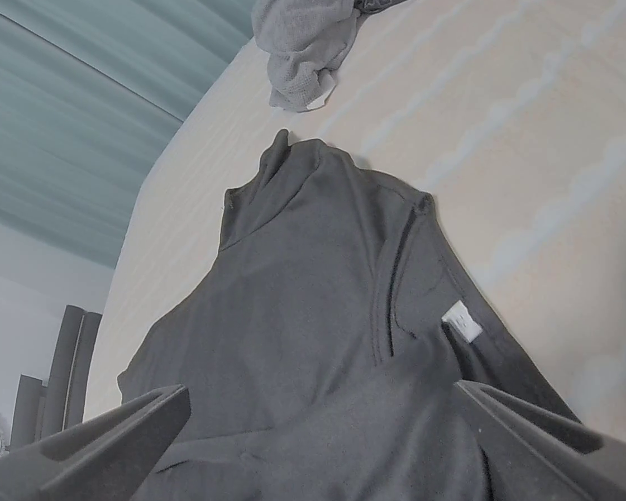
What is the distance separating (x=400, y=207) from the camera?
0.621 feet

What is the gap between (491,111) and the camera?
0.170 metres

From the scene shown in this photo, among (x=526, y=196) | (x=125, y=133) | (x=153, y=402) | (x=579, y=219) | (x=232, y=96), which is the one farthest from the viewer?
(x=125, y=133)

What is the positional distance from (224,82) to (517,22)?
964 millimetres

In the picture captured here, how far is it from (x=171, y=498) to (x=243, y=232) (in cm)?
32.1

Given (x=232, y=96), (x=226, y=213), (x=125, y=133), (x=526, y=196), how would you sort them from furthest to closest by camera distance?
(x=125, y=133) → (x=232, y=96) → (x=226, y=213) → (x=526, y=196)

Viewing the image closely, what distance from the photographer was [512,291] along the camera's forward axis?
129 mm

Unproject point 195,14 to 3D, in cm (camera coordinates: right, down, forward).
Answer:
(-55.9, -111.8, 107.7)

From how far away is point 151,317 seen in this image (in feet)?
1.600

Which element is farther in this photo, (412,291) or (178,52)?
(178,52)

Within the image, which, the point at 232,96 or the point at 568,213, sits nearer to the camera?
the point at 568,213

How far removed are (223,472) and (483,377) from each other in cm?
22.6

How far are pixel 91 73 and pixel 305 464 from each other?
6.098 ft

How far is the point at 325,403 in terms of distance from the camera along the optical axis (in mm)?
174

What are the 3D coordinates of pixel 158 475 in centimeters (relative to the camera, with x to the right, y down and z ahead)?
(-19.2, 28.1, 27.9)

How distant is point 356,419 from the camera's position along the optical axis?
15.6 centimetres

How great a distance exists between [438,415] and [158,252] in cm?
63.0

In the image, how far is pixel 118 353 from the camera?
1.953ft

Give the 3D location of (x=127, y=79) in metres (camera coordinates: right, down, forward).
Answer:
(-0.985, -0.902, 1.225)

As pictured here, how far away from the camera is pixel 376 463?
13.5cm

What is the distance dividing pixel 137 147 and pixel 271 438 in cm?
187.0

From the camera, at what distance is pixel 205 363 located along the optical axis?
0.955 feet

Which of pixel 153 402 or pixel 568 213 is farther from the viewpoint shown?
pixel 568 213
